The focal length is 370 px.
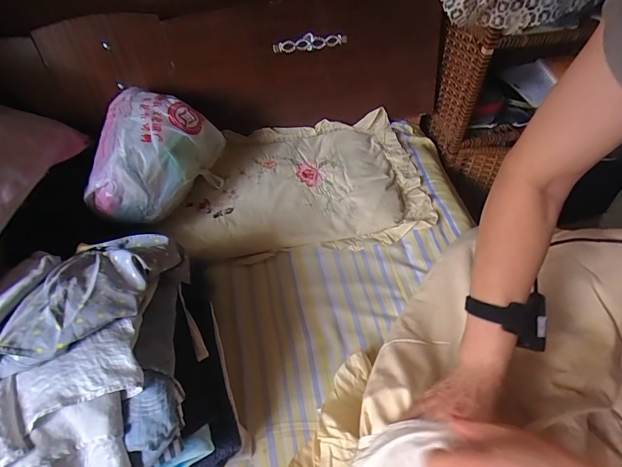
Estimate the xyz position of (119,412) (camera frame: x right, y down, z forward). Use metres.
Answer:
(-0.209, 0.195, 0.400)

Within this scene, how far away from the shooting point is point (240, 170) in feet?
2.78

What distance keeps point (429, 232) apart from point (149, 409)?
59.7 centimetres

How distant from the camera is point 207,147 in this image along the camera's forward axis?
2.474 feet

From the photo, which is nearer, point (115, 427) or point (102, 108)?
point (115, 427)

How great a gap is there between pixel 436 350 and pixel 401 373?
0.08m

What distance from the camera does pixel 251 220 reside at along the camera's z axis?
783 mm

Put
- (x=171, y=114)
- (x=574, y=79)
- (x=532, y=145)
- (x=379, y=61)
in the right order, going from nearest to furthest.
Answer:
1. (x=574, y=79)
2. (x=532, y=145)
3. (x=171, y=114)
4. (x=379, y=61)

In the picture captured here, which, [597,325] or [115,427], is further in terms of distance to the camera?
[597,325]

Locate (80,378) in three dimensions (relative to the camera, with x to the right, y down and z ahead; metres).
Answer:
(-0.256, 0.161, 0.406)

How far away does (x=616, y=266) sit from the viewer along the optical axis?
1.711 feet

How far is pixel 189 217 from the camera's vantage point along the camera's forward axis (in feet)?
2.56

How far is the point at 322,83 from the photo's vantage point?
94.9cm

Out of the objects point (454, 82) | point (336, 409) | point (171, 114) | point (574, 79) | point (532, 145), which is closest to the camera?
point (574, 79)

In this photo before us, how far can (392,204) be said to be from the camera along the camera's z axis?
0.80 m

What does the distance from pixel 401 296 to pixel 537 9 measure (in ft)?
1.81

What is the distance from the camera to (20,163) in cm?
60.9

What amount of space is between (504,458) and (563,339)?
0.28 meters

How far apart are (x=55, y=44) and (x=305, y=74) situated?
0.51 m

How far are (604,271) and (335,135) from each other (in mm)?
615

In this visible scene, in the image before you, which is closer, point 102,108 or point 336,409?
point 336,409

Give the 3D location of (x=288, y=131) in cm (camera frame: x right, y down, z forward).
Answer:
(-5.7, -25.5, 91.6)

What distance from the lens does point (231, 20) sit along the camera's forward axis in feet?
2.30
